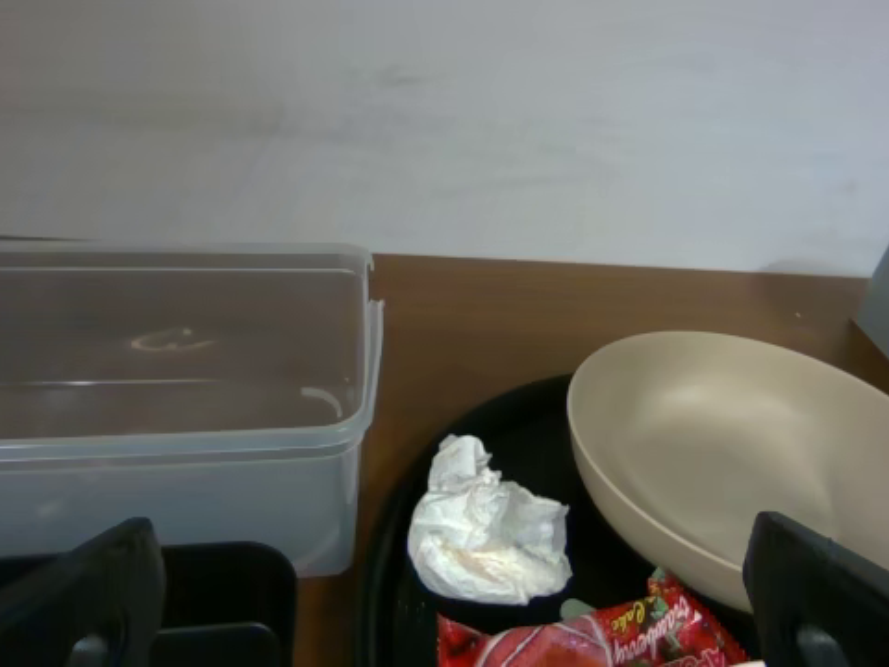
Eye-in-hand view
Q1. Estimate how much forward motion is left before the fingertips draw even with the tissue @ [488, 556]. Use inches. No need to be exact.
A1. about 6 in

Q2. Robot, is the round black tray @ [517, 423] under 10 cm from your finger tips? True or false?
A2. false

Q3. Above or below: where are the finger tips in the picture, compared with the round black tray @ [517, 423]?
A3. below

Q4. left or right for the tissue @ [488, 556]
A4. right

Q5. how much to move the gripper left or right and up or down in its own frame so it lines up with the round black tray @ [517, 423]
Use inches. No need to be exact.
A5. right by 1 in / down by 6 in

